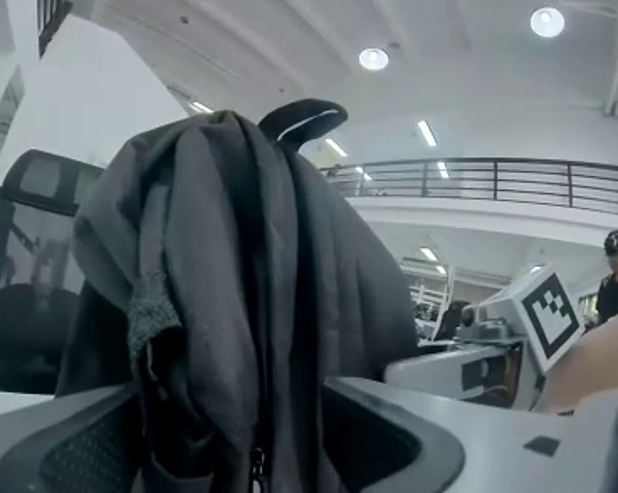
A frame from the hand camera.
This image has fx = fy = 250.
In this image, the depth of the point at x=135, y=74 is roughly 255 cm.
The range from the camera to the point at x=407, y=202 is 475 cm.
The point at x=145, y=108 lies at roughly 273 cm from the camera.
